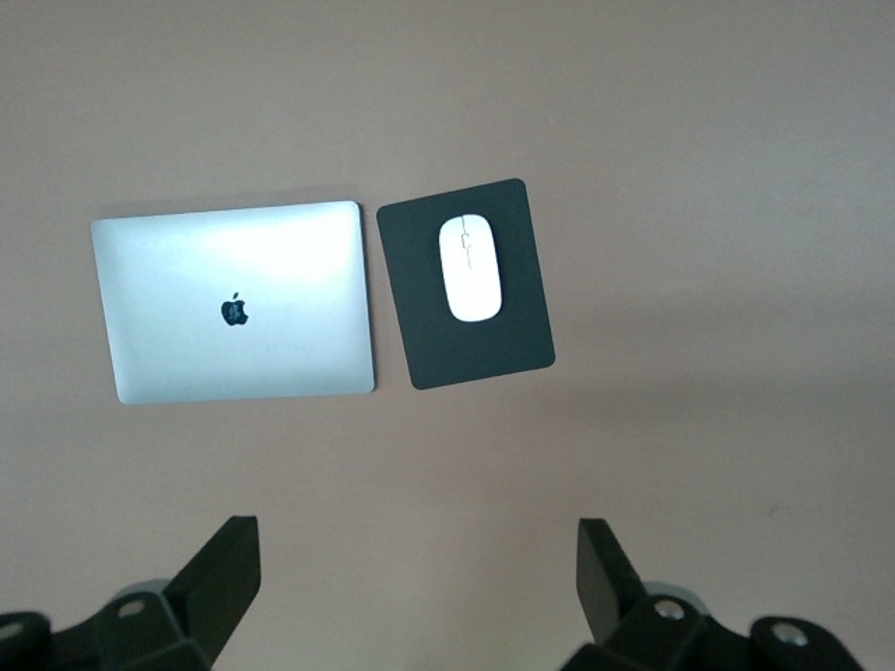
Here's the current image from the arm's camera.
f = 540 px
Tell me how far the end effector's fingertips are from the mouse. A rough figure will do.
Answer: 43 centimeters
